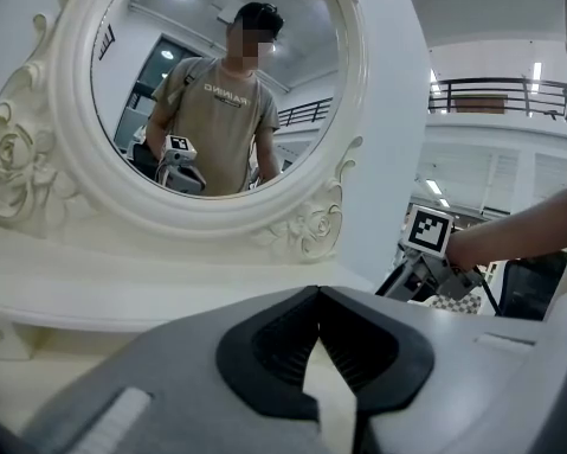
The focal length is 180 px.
[request] How far is it from the spot at pixel column 270, row 203 over to the spot at pixel column 341, row 173, in millimeters?
[reply] 189
[request] Given the spot at pixel column 459, row 291 and the spot at pixel column 341, row 173, return the one farther from the camera.
[reply] spot at pixel column 341, row 173
[request] farther from camera: the spot at pixel column 336, row 250 than the spot at pixel column 426, row 288?
[reply] Yes.
[request] What's the front-to-back distance from the spot at pixel column 172, row 192 to the spot at pixel column 270, row 203, relative to the camera, in millimeters?
[reply] 64
[request] What's the distance from my viewpoint to the spot at pixel column 375, row 134, in millimeters?
[reply] 423
[request] Between the spot at pixel column 375, row 134 and the spot at pixel column 172, row 192, what's the distance, in millimeters?
[reply] 508
